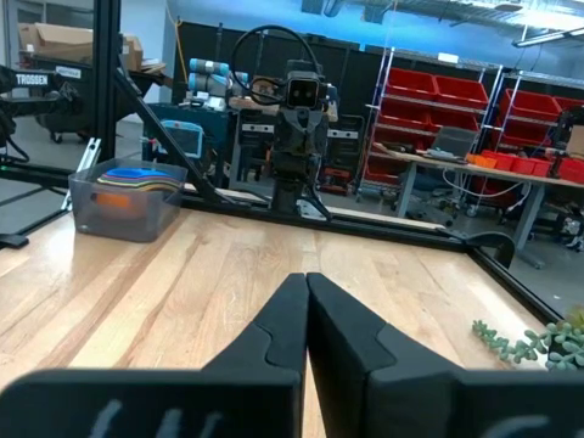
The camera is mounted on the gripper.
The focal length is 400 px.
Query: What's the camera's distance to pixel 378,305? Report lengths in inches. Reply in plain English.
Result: Measured from the camera, pixel 378,305 is 19.9 inches away.
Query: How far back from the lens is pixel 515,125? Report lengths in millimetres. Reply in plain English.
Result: The estimated depth of pixel 515,125 from the camera is 4151 millimetres.
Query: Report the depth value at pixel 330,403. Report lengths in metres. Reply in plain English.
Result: In this image, the depth of pixel 330,403 is roughly 0.079 metres.
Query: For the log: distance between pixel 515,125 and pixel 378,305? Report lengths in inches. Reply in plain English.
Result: Going straight from pixel 515,125 to pixel 378,305 covers 171.9 inches.
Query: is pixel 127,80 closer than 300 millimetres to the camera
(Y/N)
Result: N.
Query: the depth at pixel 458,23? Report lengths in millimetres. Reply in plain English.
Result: Relative to the camera, pixel 458,23 sits at a depth of 4470 millimetres.
